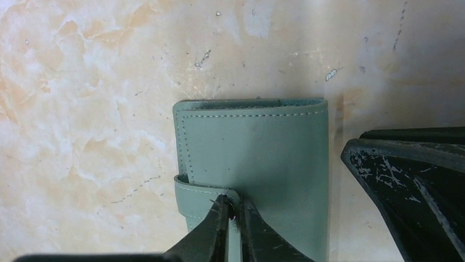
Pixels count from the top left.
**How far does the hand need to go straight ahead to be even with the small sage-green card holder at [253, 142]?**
1.5 cm

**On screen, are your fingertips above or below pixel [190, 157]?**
Below

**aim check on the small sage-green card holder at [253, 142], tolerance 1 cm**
No

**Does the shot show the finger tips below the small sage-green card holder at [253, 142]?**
Yes

